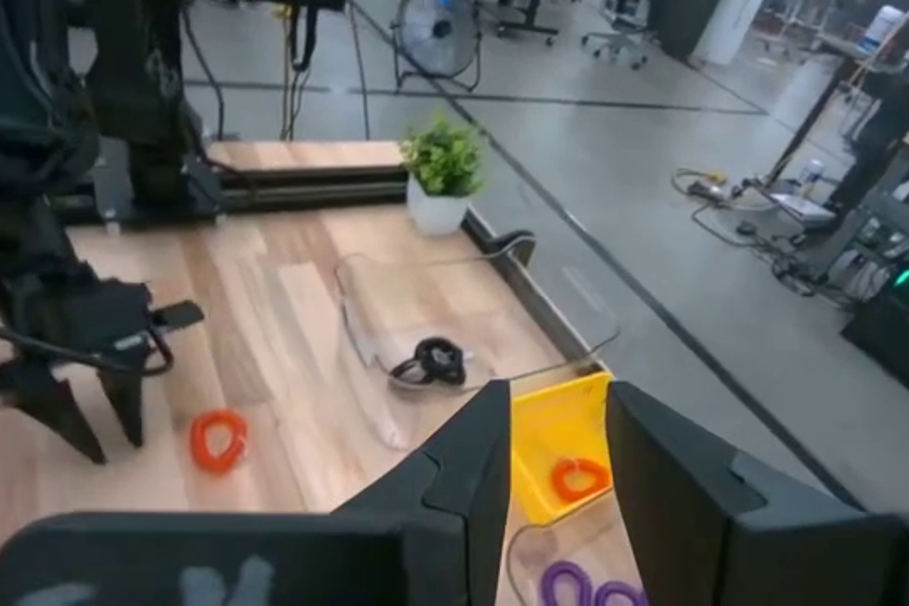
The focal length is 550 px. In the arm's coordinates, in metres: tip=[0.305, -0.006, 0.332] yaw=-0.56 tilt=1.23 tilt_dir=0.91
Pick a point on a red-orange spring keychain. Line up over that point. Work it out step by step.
Red-orange spring keychain: pixel (214, 463)
Spot straight below the gripper: below the picture
Offset right in the picture: about -0.149 m
Offset up in the picture: about 0.173 m
Picture right, in the arm's axes = (cos(yaw), sin(yaw)) = (cos(-0.56), sin(-0.56)) = (0.847, -0.531)
Picture up, in the arm's axes = (-sin(yaw), cos(yaw)) = (0.531, 0.847)
Move = offset right * picture right + offset up * picture up = -0.149 * (0.847, -0.531) + 0.173 * (0.531, 0.847) = (-0.034, 0.226) m
New position = tip + move = (0.305, -0.006) + (-0.034, 0.226) = (0.271, 0.220) m
Distance to move = sqrt((-0.034)^2 + 0.226^2) = 0.229 m
Lined up already (within 0.02 m)? 0.229 >= 0.02, so no
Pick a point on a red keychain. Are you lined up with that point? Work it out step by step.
Red keychain: pixel (581, 465)
Spot straight below the gripper: below the picture
Offset right in the picture: about 0.169 m
Offset up in the picture: about 0.226 m
Picture right, in the arm's axes = (cos(yaw), sin(yaw)) = (cos(-0.56), sin(-0.56)) = (0.847, -0.531)
Picture up, in the arm's axes = (-sin(yaw), cos(yaw)) = (0.531, 0.847)
Move = offset right * picture right + offset up * picture up = 0.169 * (0.847, -0.531) + 0.226 * (0.531, 0.847) = (0.263, 0.102) m
New position = tip + move = (0.305, -0.006) + (0.263, 0.102) = (0.568, 0.096) m
Distance to move = sqrt(0.263^2 + 0.102^2) = 0.282 m
Lined up (within 0.02 m)? 0.282 >= 0.02, so no
